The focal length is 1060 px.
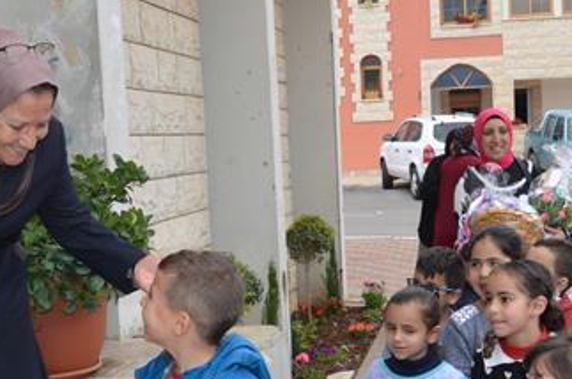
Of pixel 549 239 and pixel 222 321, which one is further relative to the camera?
pixel 549 239

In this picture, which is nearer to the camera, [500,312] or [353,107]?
[500,312]

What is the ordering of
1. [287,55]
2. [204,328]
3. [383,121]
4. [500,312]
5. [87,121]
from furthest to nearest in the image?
[383,121] > [287,55] > [87,121] > [500,312] > [204,328]

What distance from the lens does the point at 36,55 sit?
9.57 ft

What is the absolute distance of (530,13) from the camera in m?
32.2

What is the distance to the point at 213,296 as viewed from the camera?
2609 mm

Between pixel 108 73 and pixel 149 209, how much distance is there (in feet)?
4.57

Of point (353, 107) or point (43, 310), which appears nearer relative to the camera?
point (43, 310)

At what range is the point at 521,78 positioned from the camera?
32.5 m

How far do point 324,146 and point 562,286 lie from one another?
5.95 m

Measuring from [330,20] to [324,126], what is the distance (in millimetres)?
1063

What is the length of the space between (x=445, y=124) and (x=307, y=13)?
1272cm

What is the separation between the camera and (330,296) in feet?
33.8

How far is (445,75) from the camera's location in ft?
104

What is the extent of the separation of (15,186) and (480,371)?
1675 millimetres

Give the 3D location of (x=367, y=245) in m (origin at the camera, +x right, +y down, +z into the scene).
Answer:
(1.21, 0.84, 15.97)

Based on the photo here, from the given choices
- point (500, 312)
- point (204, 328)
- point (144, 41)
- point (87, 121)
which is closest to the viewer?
point (204, 328)

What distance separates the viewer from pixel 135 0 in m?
6.13

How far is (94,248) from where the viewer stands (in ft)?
10.9

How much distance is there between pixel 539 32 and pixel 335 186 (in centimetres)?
2289

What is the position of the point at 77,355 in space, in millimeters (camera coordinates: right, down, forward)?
(-798, 632, 3979)

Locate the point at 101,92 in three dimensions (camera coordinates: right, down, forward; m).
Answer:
(-0.81, -0.42, 4.64)

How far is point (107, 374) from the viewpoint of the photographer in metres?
4.10
